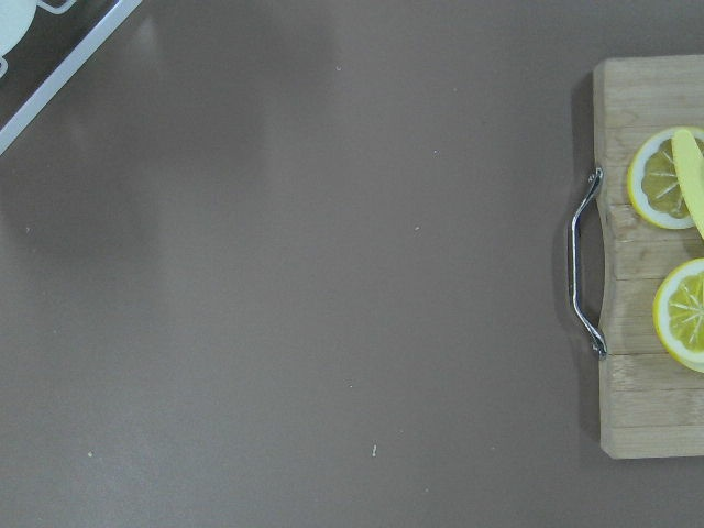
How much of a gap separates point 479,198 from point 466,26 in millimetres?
105

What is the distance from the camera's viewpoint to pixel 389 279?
12.78 inches

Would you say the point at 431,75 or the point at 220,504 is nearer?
the point at 431,75

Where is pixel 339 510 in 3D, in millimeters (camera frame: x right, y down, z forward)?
(-9, 160, 334)

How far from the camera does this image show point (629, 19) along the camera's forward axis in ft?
1.017

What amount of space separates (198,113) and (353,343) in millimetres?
176

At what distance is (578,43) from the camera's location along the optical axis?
312 mm

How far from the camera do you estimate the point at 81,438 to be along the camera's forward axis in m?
0.339

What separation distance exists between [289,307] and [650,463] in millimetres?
250

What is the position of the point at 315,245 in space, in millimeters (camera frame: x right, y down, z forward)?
(-24, -13, 325)

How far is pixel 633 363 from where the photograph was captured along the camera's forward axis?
30.5 cm

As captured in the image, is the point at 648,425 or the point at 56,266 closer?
the point at 648,425

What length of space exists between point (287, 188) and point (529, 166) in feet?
0.497

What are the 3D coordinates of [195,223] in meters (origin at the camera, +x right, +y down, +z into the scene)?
(-0.101, -0.028, 0.328)

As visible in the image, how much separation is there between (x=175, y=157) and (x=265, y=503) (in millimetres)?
232

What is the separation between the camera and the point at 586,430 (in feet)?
1.066

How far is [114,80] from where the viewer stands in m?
0.325

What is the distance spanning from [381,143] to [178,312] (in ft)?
0.555

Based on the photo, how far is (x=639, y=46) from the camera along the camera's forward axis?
0.310 metres

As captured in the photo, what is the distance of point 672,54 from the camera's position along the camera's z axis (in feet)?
1.017
